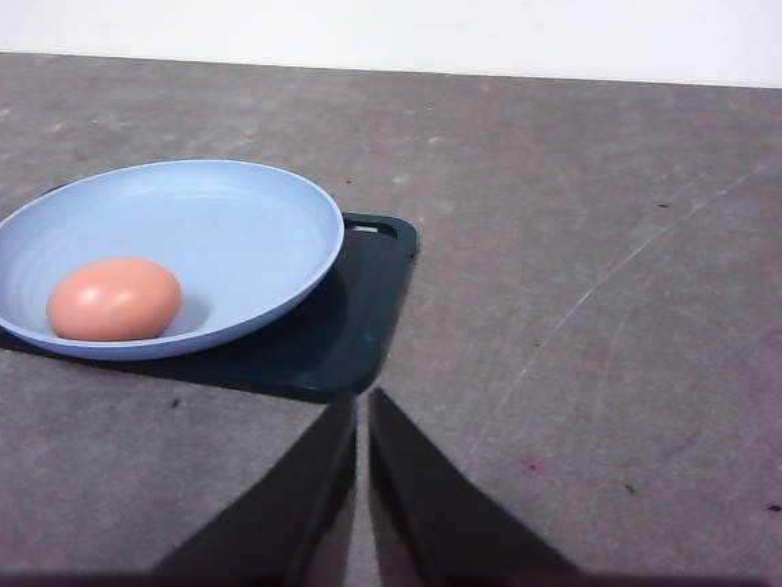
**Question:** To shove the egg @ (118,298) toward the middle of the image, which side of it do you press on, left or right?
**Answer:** left

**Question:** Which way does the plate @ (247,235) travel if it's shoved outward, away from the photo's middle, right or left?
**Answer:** left

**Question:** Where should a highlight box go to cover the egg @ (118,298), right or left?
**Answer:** left

